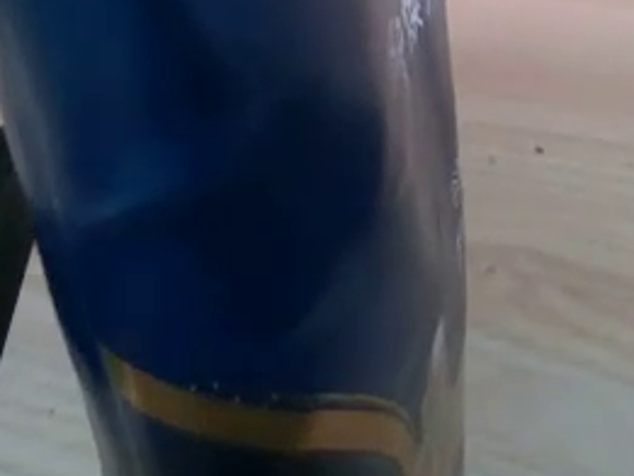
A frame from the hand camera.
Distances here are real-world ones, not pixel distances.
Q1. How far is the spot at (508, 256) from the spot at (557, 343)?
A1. Roughly 1.2 inches in a straight line.

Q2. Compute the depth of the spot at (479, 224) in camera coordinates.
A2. Roughly 8.9 inches.

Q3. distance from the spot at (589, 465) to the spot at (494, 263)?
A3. They're about 2.3 inches apart.

